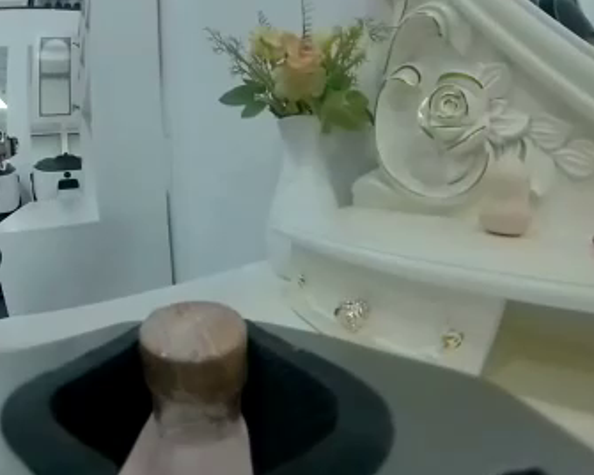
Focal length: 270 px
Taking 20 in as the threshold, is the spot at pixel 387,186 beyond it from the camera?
no
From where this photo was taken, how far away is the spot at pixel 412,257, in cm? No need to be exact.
about 18 cm
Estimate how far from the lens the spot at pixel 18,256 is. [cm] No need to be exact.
about 50 cm
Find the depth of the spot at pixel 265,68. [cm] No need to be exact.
about 27 cm
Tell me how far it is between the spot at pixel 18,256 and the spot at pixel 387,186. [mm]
about 903 mm
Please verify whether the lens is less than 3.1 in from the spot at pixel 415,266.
no
